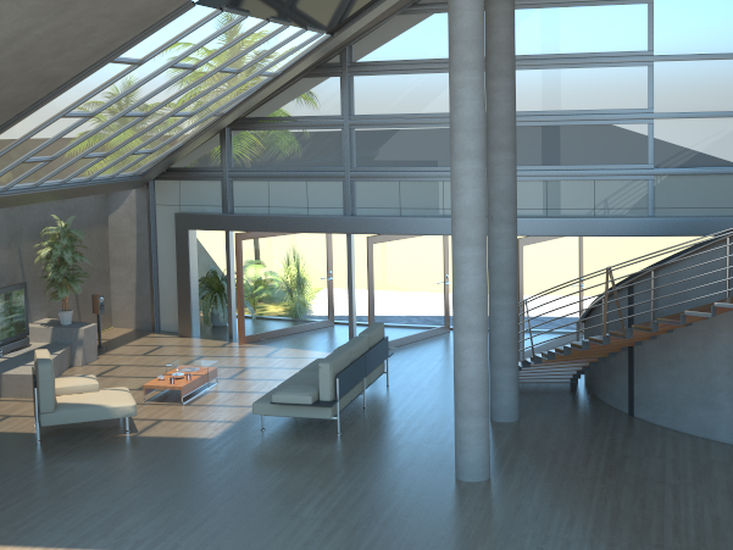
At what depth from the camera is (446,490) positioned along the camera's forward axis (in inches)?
453

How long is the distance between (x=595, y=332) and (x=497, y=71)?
4.03m

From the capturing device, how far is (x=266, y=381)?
54.0 feet

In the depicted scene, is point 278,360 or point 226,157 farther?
point 226,157

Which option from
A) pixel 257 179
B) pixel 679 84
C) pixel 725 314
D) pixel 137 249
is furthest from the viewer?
pixel 137 249

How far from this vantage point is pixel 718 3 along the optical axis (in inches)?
647

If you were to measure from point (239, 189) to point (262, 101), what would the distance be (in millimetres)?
1646

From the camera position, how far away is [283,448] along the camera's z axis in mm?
13113

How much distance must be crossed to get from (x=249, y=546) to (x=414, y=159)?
916 cm

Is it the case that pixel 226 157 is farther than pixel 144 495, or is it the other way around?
pixel 226 157

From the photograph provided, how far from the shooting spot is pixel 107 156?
16.8 m

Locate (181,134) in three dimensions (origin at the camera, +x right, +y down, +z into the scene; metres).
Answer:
(-3.07, -2.32, 17.82)

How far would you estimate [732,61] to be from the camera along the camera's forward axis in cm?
1653

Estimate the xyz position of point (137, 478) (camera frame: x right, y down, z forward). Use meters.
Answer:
(-2.53, 2.24, 12.13)

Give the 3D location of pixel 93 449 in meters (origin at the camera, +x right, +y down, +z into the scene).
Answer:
(-3.30, 2.10, 13.25)

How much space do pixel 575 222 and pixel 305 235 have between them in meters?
5.30

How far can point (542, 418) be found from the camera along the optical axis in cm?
1409

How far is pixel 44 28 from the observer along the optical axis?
410 inches

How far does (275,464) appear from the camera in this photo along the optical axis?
41.1 ft

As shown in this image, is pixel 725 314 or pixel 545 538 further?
pixel 725 314

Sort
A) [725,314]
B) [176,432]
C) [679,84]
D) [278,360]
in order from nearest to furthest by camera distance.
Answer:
[725,314] → [176,432] → [679,84] → [278,360]

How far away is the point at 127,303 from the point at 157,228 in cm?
165

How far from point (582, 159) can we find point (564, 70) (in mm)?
1448
